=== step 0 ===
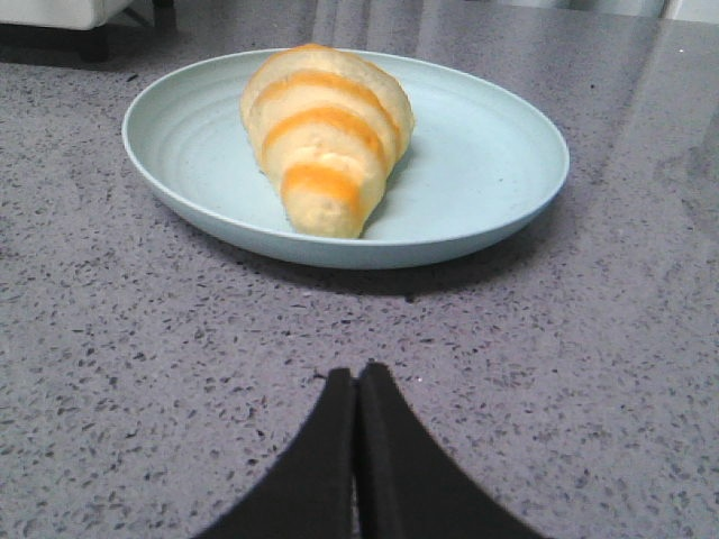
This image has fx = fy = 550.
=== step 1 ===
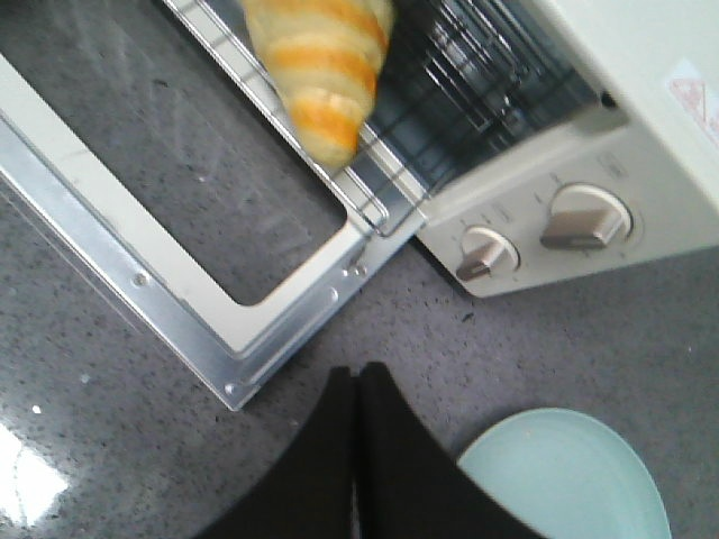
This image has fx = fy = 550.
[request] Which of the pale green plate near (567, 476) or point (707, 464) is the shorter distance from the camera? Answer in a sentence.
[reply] The pale green plate near (567, 476) is closest.
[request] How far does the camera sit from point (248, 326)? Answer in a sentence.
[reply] That's 30.4 centimeters.
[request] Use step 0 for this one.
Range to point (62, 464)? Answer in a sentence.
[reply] I'd say 14.1 centimeters.
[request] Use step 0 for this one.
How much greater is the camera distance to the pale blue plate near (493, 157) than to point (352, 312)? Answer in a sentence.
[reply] The pale blue plate near (493, 157) is farther by 9.3 centimeters.
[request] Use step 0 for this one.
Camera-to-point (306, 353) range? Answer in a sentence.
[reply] I'd say 17.7 centimeters.
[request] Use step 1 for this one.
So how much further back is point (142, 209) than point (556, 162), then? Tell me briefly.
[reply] About 5.1 centimeters further away.
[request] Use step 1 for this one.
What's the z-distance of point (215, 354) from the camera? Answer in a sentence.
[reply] That's 29.3 centimeters.
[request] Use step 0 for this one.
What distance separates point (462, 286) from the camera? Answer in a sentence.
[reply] That's 21.1 centimeters.
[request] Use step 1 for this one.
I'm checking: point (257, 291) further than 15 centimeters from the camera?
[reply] yes
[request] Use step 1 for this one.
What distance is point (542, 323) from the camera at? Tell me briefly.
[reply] 41.4 centimeters.
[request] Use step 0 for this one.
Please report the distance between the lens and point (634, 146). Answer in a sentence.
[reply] Point (634, 146) sits about 33.0 centimeters away.
